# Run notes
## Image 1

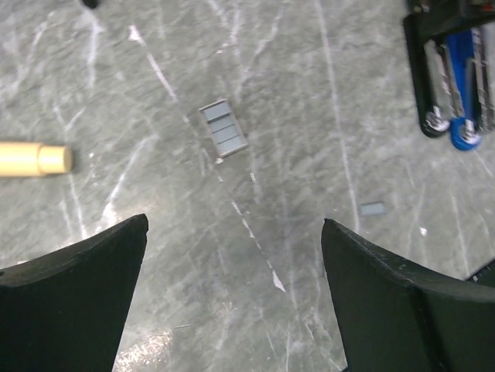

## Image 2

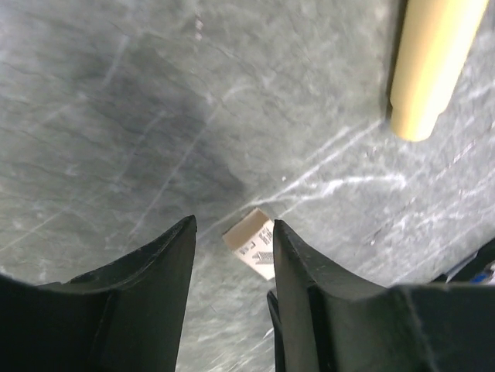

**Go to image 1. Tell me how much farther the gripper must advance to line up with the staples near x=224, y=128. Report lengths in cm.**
17.1

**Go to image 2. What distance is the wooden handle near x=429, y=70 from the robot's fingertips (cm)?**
12.6

